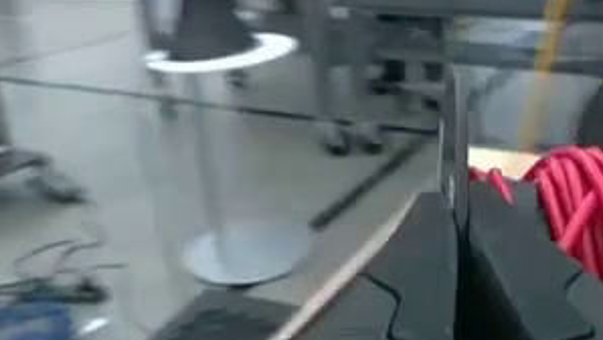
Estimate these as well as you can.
3D dist the point at (561, 65) to the point at (144, 270): 1.45 m.
depth of the point at (144, 270): 2.08 m.
the point at (193, 243) distance from viewpoint: 2.19 m.
the point at (102, 199) observed depth: 2.60 m.
far object the point at (79, 177) vs the point at (561, 65): The point at (79, 177).
the point at (342, 195) distance from viewpoint: 2.38 m.
the point at (345, 256) depth from viewpoint: 1.98 m.
